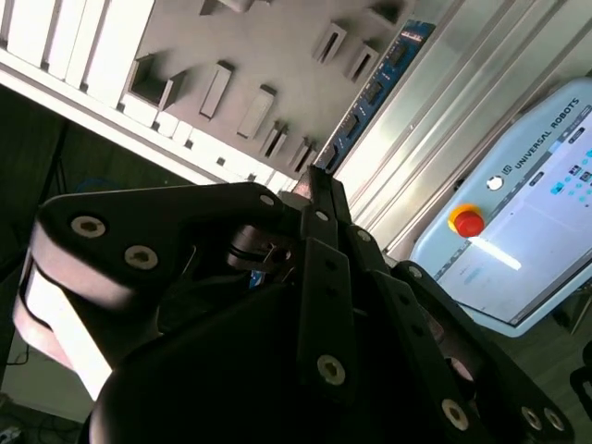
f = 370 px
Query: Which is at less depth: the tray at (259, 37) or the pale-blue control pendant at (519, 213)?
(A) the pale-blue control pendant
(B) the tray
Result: B
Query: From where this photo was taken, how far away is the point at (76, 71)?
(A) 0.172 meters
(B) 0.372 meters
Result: B
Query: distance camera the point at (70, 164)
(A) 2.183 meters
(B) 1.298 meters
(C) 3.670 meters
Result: B
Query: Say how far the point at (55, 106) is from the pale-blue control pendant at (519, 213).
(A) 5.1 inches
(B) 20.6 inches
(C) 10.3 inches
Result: B
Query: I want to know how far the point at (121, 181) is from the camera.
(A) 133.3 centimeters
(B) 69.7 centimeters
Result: A
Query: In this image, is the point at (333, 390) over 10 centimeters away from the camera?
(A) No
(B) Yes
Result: A
